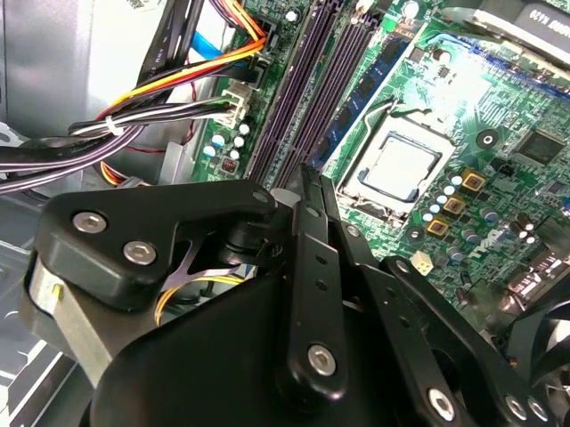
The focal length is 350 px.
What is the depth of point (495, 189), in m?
0.218
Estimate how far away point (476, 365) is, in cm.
8.8
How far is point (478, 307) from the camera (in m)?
0.249
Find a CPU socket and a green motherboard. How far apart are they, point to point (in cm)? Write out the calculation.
CPU socket: at (401, 160), depth ≈ 21.0 cm
Green motherboard: at (503, 120), depth ≈ 19.7 cm
Gap across the image ≈ 5.8 cm
Depth gap = 21.0 − 19.7 = 1.3 cm
Distance = √(gap across the image² + depth gap²) = √(5.8² + 1.3²) = 5.9 cm
